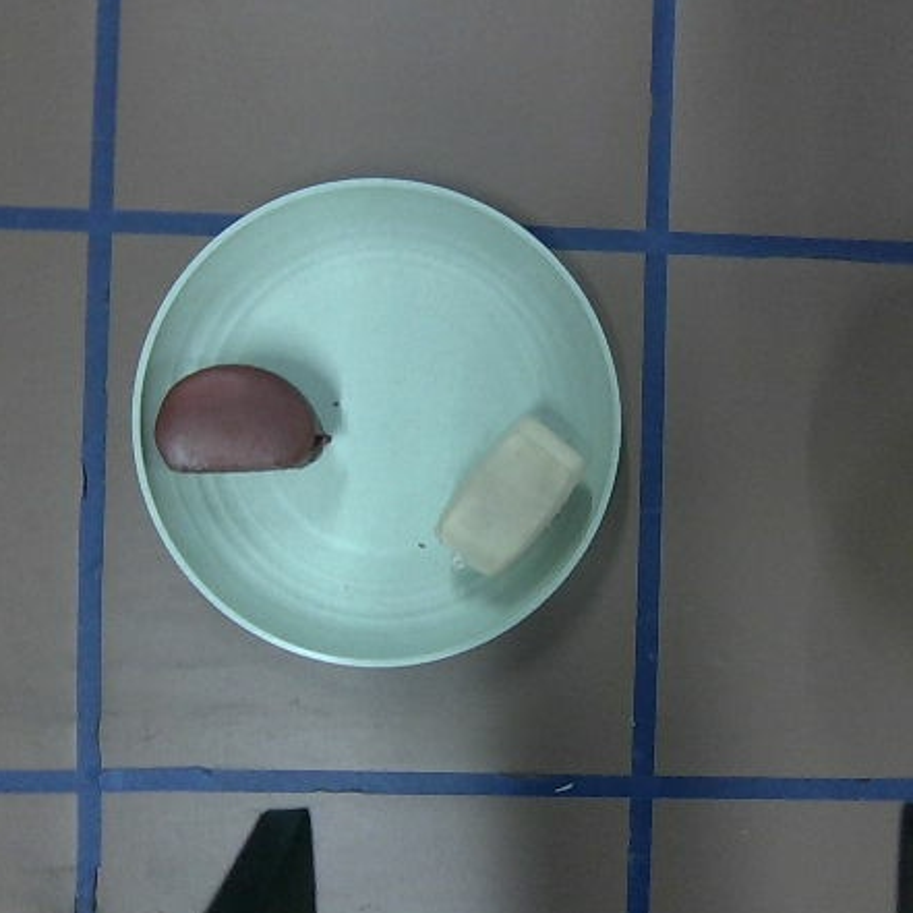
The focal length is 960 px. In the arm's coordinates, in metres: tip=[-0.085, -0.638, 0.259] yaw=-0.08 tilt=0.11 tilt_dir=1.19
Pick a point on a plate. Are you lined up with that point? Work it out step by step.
Plate: at (429, 326)
Going straight down, the gripper lands at: (535, 612)
Gap right in the image ≈ -0.044 m
Gap up in the image ≈ 0.126 m
Image right, in the arm's axes = (cos(yaw), sin(yaw)) = (cos(-0.08), sin(-0.08)) = (0.997, -0.080)
Image up, in the arm's axes = (-sin(yaw), cos(yaw)) = (0.080, 0.997)
Move = gap right * image right + gap up * image up = -0.044 * (0.997, -0.080) + 0.126 * (0.080, 0.997) = (-0.034, 0.129) m
Goal = tip + move = (-0.085, -0.638) + (-0.034, 0.129) = (-0.119, -0.509) m
Distance to move = sqrt((-0.034)^2 + 0.129^2) = 0.133 m
Lined up (within 0.02 m)? 0.133 >= 0.02, so no
